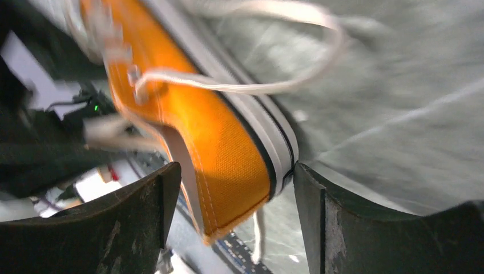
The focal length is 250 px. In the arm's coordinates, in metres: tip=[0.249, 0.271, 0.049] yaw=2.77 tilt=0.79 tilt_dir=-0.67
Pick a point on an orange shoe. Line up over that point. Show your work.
Orange shoe: pixel (222, 131)
Spot straight below the gripper: (236, 166)
Gap right in the image ≈ -0.009 m
Gap up in the image ≈ 0.022 m
Image right, in the arm's axes = (cos(yaw), sin(yaw)) = (cos(2.77), sin(2.77)) = (-0.932, 0.363)
Image up, in the arm's axes = (-sin(yaw), cos(yaw)) = (-0.363, -0.932)
Move = gap right × image right + gap up × image up = -0.009 × (-0.932, 0.363) + 0.022 × (-0.363, -0.932) = (0.000, -0.024) m
New position = tip + move = (0.249, 0.271) + (0.000, -0.024) = (0.249, 0.247) m
Length of the move = √(0.000² + (-0.024)²) = 0.024 m
Lined up before the move (within 0.02 m)? 0.024 ≥ 0.02, so no
